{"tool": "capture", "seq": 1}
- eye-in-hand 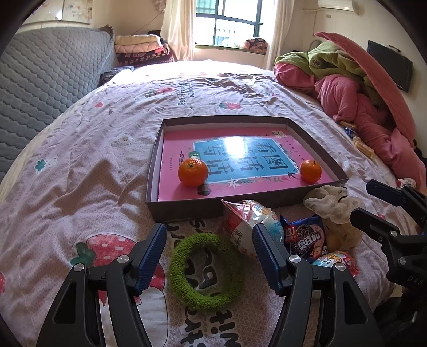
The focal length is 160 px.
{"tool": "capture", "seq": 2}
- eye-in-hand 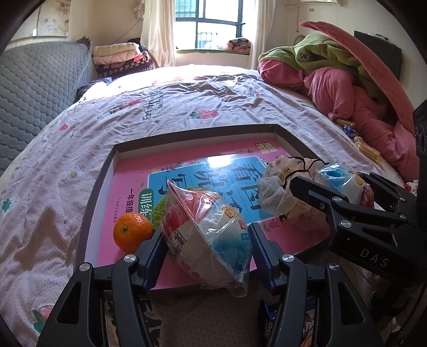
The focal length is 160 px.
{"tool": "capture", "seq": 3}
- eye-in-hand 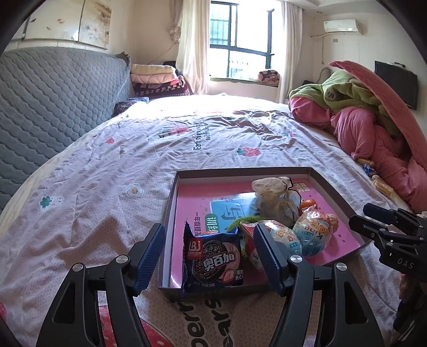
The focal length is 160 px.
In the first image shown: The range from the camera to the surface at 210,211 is 18.7 cm.
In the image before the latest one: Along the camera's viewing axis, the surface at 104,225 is 16.0 cm out.
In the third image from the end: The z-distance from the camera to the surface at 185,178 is 20.8 cm.
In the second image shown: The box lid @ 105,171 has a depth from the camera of 20.2 cm.
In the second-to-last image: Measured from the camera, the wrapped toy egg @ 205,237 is 8.0 cm away.
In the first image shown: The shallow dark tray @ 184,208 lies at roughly 17.7 cm from the camera.
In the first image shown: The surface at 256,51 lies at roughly 215.3 cm from the camera.
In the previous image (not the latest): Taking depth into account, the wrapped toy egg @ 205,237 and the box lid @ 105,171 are 19.7 cm apart.
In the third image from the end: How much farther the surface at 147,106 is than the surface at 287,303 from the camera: 37.8 cm.
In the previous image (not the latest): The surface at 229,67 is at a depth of 116.0 cm.
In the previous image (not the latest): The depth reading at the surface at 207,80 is 61.0 cm.
